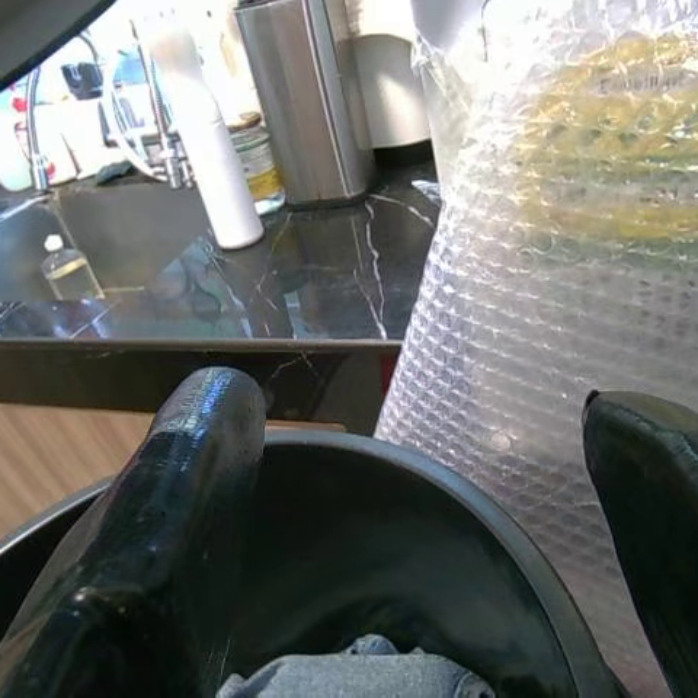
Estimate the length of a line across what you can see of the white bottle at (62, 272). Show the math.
True span: about 5.5 cm
Opposite edges: (48, 280), (87, 260)
Span in the image = sqrt((87 - 48)^2 + (280 - 260)^2) = 44 px
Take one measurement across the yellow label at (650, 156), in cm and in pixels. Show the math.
True span: about 5.4 cm
Opposite edges: (650, 39), (650, 237)
Span in the image = 237 - 39 = 198 px
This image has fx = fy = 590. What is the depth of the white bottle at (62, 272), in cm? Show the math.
Distance from the camera = focal length * true span / span in the image = 590 * 5.5 / 44 = 73.8 cm
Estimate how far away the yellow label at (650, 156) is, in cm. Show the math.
Distance from the camera = focal length * true span / span in the image = 590 * 5.4 / 198 = 16.1 cm
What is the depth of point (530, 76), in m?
0.176
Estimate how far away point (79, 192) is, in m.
0.981
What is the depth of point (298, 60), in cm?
63.9
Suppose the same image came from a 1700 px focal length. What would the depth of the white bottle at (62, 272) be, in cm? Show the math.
Distance from the camera = focal length * true span / span in the image = 1700 * 5.5 / 44 = 212.5 cm
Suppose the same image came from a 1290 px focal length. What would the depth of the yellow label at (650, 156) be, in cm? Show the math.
Distance from the camera = focal length * true span / span in the image = 1290 * 5.4 / 198 = 35.2 cm
